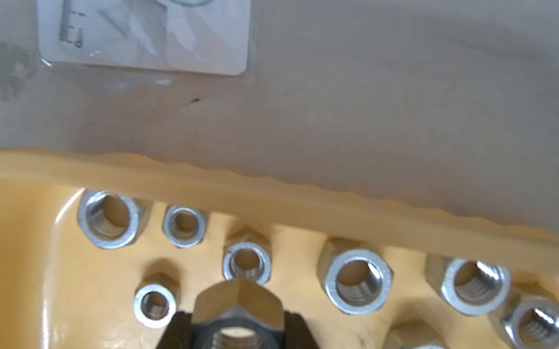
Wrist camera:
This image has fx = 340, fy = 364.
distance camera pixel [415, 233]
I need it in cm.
7.5 cm
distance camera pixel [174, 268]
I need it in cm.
14.2 cm
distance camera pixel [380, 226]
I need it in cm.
7.4 cm
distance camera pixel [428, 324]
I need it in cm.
15.3 cm
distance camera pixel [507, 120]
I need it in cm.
14.1 cm
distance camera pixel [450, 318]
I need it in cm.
15.4 cm
